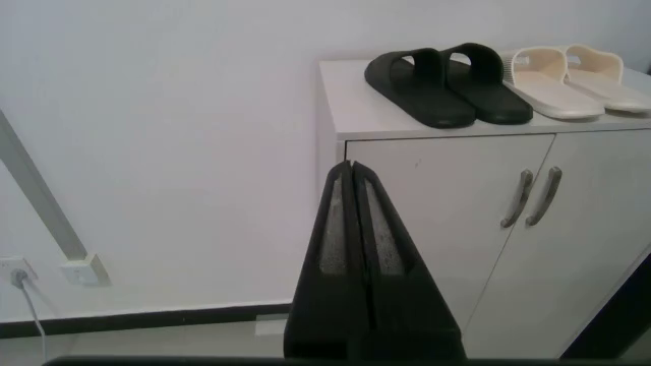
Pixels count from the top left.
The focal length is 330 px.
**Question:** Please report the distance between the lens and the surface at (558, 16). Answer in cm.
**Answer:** It's roughly 58 cm from the lens.

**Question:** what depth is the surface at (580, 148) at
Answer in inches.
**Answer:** Close to 15 in.

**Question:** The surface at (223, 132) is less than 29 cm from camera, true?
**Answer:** No.

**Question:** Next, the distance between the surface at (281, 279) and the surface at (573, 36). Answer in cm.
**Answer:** The distance is about 81 cm.

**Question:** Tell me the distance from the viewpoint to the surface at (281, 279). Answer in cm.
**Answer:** It's about 86 cm away.

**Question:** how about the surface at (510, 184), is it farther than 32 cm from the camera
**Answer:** Yes.

